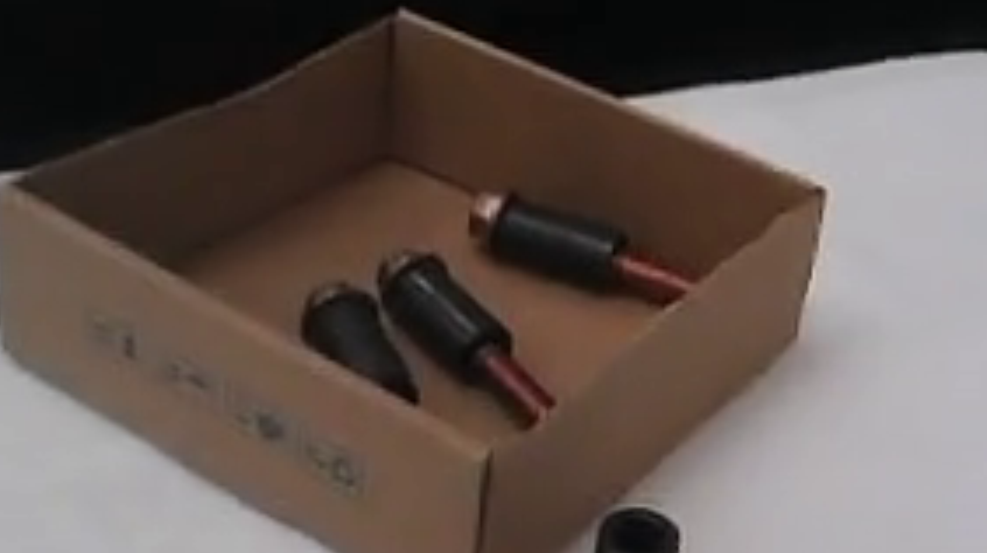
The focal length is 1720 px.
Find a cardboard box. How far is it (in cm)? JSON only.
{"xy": [229, 390], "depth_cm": 38.5}
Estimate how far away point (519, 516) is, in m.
0.372
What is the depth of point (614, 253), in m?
0.483
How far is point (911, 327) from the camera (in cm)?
50.0
